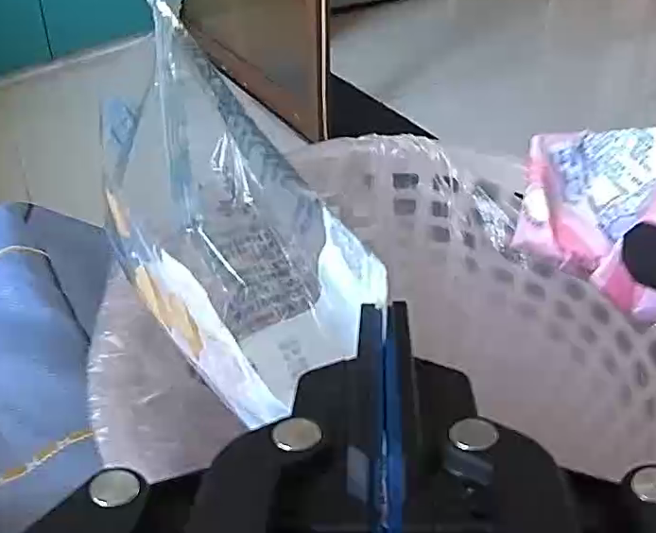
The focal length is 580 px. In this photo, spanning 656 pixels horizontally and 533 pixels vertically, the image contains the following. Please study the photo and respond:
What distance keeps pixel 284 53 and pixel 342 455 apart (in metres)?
1.206

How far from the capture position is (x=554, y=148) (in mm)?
172

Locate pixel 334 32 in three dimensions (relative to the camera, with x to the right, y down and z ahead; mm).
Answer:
(12, -734, 1730)

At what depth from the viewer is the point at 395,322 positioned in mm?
116

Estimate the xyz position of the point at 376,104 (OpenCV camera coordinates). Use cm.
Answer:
(11.4, -38.4, 133.9)

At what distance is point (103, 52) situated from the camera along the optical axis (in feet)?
5.258

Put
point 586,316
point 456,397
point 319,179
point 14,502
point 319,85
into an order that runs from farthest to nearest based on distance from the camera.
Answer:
point 319,85, point 319,179, point 586,316, point 14,502, point 456,397

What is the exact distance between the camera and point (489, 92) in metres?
1.434

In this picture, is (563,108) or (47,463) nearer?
(47,463)

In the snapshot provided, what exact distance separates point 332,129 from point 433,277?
0.934 meters

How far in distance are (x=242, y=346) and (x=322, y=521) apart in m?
0.085

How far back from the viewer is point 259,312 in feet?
0.497

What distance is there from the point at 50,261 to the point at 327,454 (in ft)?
1.068

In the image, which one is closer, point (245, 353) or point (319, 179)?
point (245, 353)

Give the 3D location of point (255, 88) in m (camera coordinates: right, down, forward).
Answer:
(-0.182, -0.432, 1.371)

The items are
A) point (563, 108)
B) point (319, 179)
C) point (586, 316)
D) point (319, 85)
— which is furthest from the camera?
point (563, 108)

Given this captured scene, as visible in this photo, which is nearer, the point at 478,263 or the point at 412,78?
the point at 478,263

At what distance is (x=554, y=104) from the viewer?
54.60 inches

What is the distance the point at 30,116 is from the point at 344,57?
0.894 metres

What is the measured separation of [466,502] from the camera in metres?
0.073

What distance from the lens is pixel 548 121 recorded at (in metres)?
1.324

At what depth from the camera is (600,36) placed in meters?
1.765

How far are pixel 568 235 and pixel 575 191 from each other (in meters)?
0.014
